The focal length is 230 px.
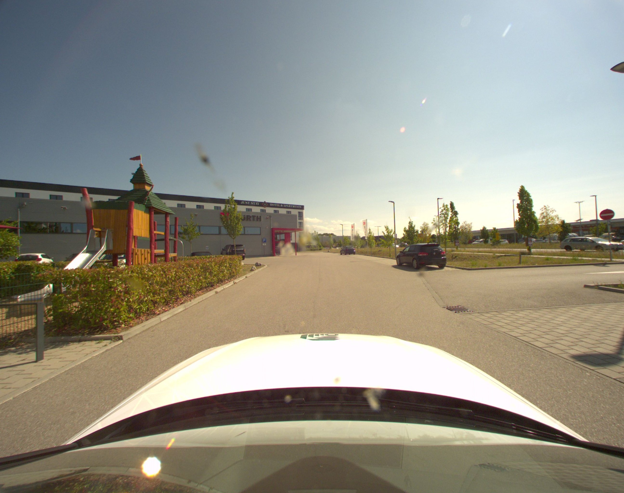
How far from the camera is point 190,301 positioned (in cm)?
634

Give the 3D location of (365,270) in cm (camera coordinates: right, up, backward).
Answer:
(285, -146, -1343)

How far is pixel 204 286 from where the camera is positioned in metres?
8.06

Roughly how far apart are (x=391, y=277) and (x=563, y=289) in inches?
211

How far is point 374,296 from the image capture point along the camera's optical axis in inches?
271

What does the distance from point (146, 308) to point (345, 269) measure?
1057 cm

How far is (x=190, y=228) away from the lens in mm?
27334

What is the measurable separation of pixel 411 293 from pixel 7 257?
14.8 meters

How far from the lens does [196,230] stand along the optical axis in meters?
27.5

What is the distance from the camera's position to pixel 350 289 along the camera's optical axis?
8076 millimetres

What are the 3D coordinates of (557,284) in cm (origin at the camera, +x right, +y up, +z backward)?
(776, -125, -751)

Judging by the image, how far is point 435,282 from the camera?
9.01 meters

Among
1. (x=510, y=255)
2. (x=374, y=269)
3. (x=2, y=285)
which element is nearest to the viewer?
(x=2, y=285)

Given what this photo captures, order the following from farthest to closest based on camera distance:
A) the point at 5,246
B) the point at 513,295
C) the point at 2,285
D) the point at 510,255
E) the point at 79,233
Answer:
1. the point at 79,233
2. the point at 510,255
3. the point at 5,246
4. the point at 513,295
5. the point at 2,285

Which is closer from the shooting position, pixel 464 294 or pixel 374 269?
pixel 464 294

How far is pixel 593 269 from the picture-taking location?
403 inches

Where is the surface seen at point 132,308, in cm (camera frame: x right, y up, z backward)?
(-366, -124, -465)

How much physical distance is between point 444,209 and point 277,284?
19687 mm

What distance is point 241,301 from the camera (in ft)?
21.9

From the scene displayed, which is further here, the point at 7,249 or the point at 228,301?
the point at 7,249

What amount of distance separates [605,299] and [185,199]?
64643 mm

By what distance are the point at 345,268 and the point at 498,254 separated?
1853 centimetres

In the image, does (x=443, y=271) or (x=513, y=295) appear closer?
(x=513, y=295)
